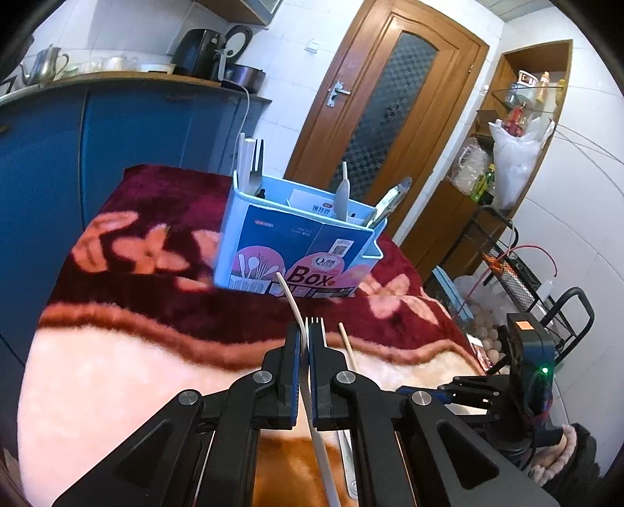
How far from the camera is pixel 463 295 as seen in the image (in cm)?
61.6

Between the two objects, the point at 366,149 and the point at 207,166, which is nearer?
the point at 207,166

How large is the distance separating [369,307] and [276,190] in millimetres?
193

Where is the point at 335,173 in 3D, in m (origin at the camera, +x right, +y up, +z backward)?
(0.188, 0.598, -1.460)

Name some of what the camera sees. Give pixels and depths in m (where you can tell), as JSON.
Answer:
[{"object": "wire rack", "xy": [519, 281]}, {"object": "beige fork", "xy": [290, 300]}, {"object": "light blue utensil box", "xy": [300, 250], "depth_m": 0.224}, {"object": "wooden door", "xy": [386, 113], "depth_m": 1.196}]

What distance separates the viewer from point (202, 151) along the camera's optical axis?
35.68 inches

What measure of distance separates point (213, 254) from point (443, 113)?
1.59 metres

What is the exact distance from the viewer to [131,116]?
0.41 meters

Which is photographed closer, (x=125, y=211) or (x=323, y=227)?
(x=323, y=227)

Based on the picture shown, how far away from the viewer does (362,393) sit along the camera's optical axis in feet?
0.22

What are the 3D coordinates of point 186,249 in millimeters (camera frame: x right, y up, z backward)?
(-150, 22, -273)

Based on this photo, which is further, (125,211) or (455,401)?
(125,211)

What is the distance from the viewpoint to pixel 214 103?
77.0cm

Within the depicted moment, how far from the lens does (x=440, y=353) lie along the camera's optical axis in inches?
11.52

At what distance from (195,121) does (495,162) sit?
1.11 m

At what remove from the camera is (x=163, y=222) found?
285 millimetres

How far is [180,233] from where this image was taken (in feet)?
0.93

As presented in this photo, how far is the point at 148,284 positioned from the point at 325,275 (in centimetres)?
19.0
